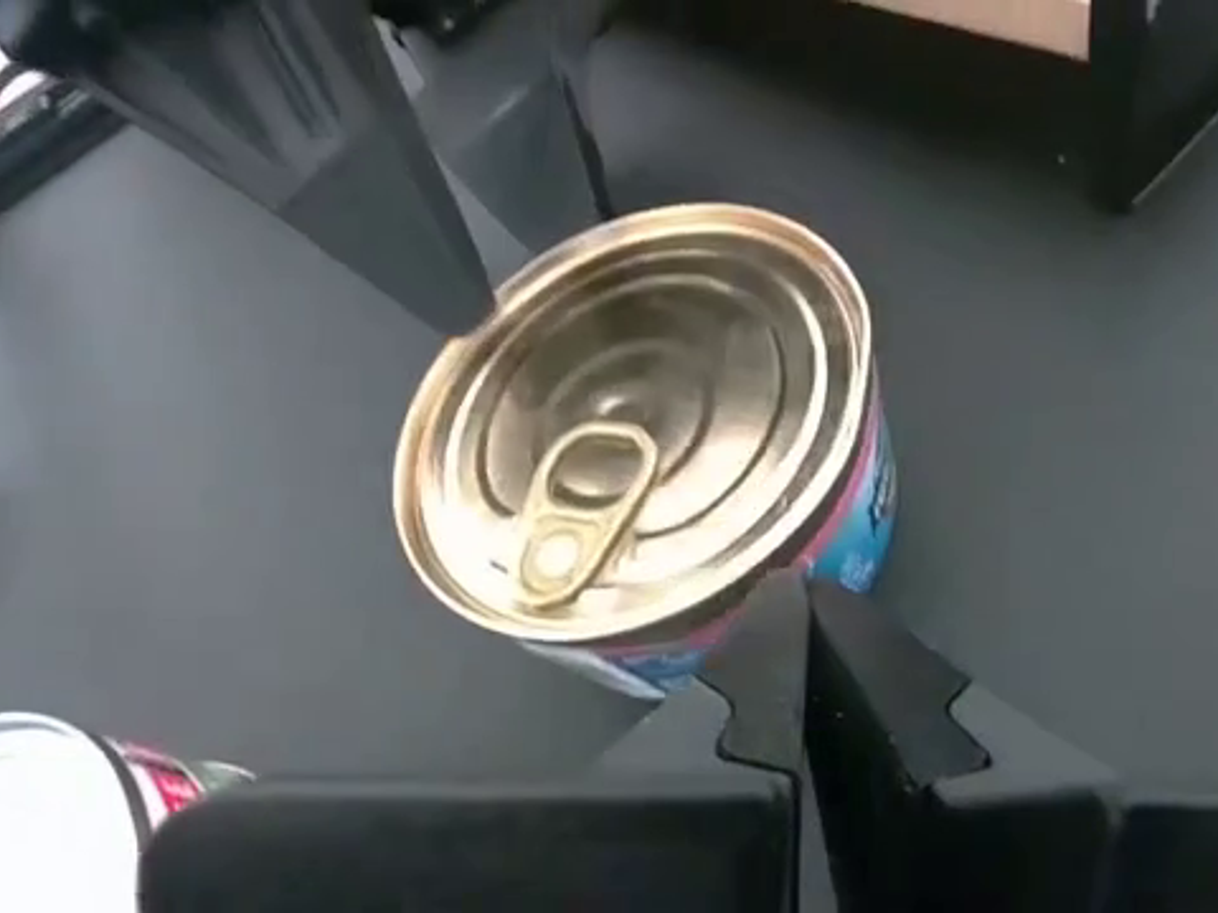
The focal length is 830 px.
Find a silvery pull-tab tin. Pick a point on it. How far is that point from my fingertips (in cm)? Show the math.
Where the fingertips would meet: pixel (804, 603), depth ≈ 10.9 cm
Silvery pull-tab tin: pixel (643, 442), depth ≈ 12.8 cm
Ahead = object depth - fingertip depth = 12.8 - 10.9 = 1.9 cm
Right of the fingertips ≈ -2.3 cm
Down from the fingertips ≈ -2.2 cm
Straight-line distance = √(ahead² + right² + down²) = √(1.9² + (-2.3)² + (-2.2)²) = 3.7 cm
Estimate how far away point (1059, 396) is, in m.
0.16
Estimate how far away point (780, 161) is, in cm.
22.9
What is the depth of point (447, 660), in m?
0.18
